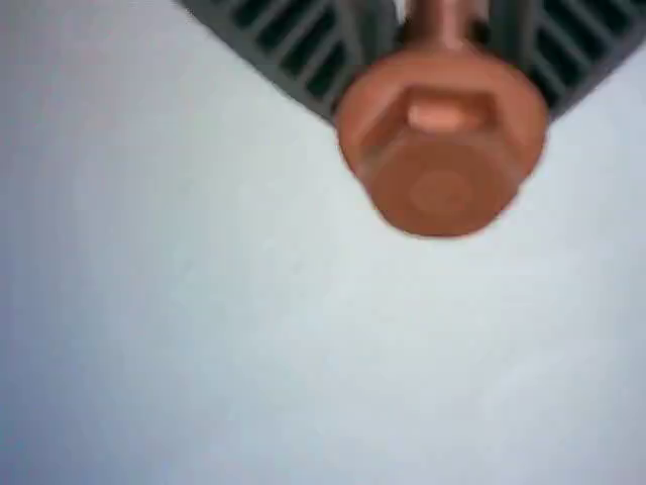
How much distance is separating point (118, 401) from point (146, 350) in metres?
0.036

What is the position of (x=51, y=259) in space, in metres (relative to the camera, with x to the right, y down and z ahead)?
(-0.128, 0.008, 0.217)

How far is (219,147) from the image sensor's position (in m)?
0.198

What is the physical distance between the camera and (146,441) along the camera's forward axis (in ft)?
0.823

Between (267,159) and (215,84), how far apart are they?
0.120 ft

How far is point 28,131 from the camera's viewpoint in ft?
0.646

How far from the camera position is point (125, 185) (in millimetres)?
206

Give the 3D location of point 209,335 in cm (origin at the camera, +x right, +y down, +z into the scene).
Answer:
(-5.7, 4.7, 23.1)

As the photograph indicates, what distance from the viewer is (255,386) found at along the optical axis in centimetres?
24.0

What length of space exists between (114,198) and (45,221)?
0.113ft

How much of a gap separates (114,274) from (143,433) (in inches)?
3.68

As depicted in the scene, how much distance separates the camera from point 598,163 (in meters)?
0.199

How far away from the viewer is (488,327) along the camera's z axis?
0.227m

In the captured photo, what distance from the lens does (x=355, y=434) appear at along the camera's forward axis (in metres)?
0.248

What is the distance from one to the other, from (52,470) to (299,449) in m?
0.142

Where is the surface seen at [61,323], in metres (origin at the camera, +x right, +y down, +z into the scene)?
(-0.130, 0.040, 0.228)

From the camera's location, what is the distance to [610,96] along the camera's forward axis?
18.9cm

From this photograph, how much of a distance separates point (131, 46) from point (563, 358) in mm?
246
